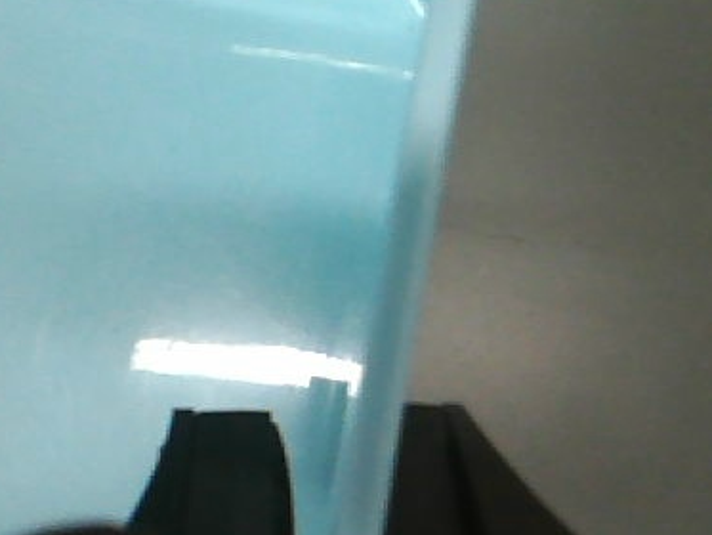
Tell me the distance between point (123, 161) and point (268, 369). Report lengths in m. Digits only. 0.051
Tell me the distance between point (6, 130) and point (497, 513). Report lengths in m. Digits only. 0.139
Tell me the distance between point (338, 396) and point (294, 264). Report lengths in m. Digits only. 0.027
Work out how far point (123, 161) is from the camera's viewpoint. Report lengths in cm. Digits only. 18.8
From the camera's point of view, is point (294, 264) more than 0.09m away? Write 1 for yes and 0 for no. 1
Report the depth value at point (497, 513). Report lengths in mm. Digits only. 91
